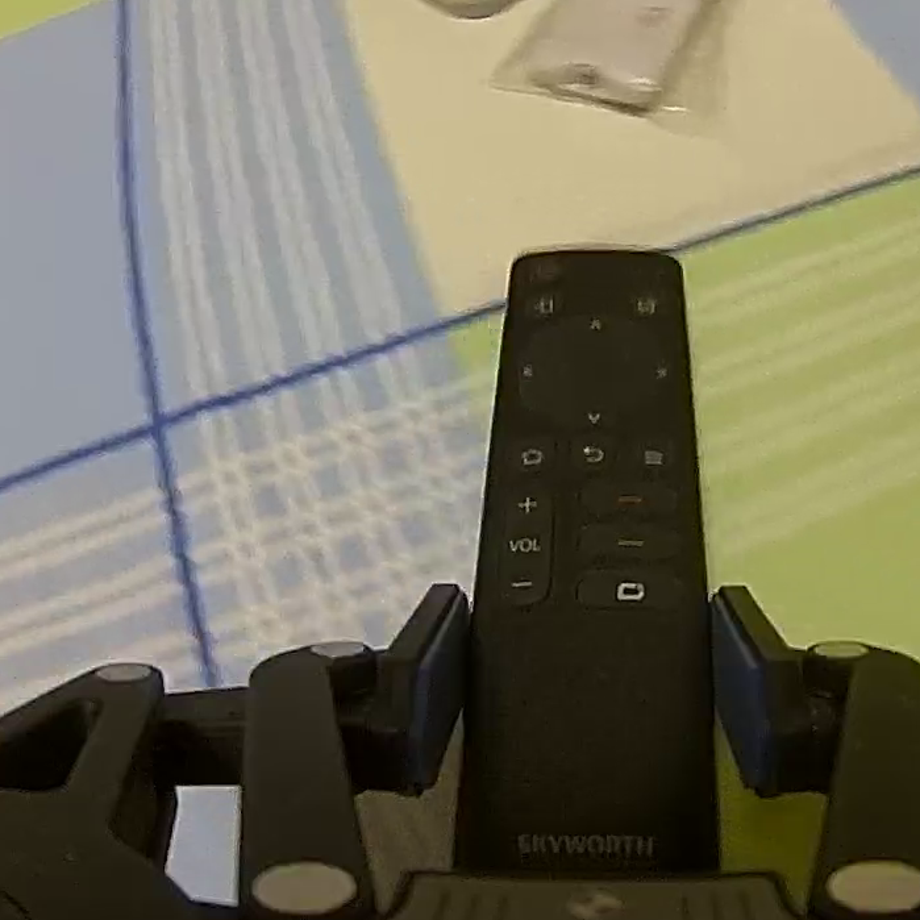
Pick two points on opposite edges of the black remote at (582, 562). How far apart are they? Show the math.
True span ~ 3.6 cm
Opposite edges: (477, 562), (706, 562)
Span in pixels = 706 - 477 = 229 px
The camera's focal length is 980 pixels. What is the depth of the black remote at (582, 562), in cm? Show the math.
Distance = focal length * true span / span in pixels = 980 * 3.6 / 229 = 15.4 cm
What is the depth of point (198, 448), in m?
0.206
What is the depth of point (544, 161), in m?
0.248
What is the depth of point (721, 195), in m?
0.244
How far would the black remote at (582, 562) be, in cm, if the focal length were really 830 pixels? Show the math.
Distance = focal length * true span / span in pixels = 830 * 3.6 / 229 = 13.0 cm
